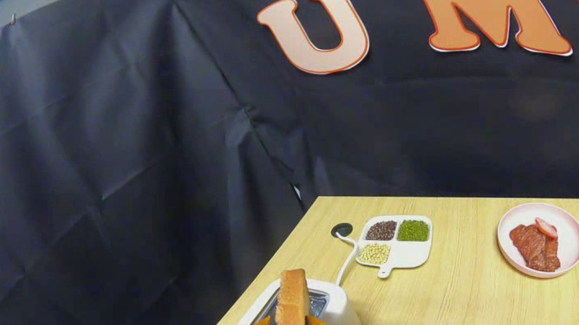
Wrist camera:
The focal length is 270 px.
| farther from camera (the spot at pixel (410, 27) vs the spot at pixel (247, 111)) | the spot at pixel (247, 111) |
| farther from camera (the spot at pixel (120, 261) vs the spot at pixel (287, 224)) | the spot at pixel (287, 224) |
| farther from camera (the spot at pixel (392, 122) vs the spot at pixel (193, 88)) | the spot at pixel (193, 88) |
| lens-to-spot at pixel (410, 212) distance | 0.579 metres |
